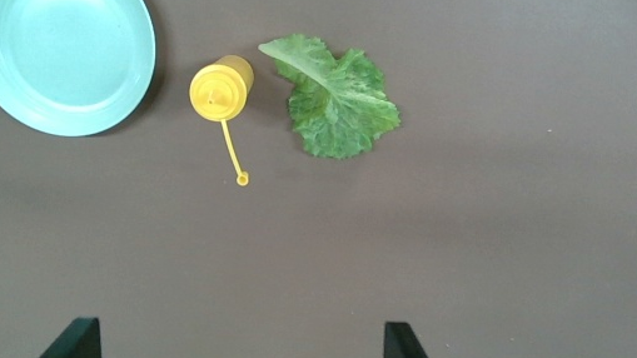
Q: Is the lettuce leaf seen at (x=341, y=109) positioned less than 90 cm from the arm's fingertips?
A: Yes.
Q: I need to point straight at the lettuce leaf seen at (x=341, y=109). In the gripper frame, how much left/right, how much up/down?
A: Right by 8.3 cm / up by 6.8 cm.
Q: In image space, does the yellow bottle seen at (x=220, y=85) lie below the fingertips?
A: No.
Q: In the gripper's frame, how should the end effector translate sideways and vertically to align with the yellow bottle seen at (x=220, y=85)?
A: Left by 3.3 cm / up by 8.9 cm.
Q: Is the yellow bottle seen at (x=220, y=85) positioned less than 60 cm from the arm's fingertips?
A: Yes.
